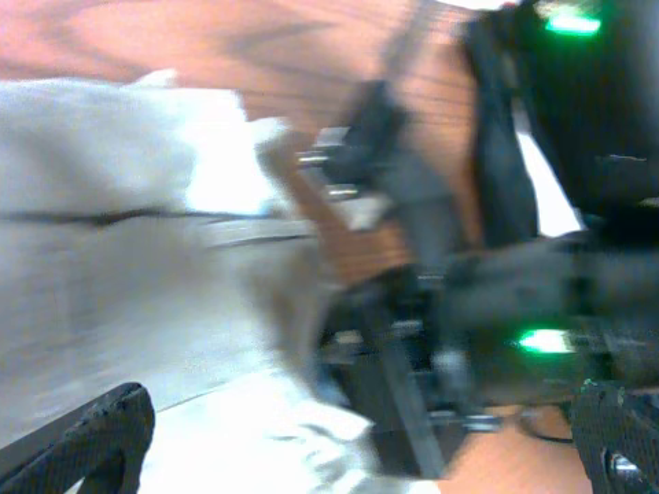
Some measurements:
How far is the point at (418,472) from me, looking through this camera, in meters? Roughly 0.140 meters.
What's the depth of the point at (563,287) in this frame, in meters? Its depth is about 0.125 meters.
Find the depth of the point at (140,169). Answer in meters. Roughly 0.247 meters from the viewpoint.
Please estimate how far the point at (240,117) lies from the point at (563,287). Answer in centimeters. It's about 22.9 centimeters.
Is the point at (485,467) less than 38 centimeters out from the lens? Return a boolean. true
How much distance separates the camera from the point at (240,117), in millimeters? The camera is 292 millimeters from the point at (240,117).
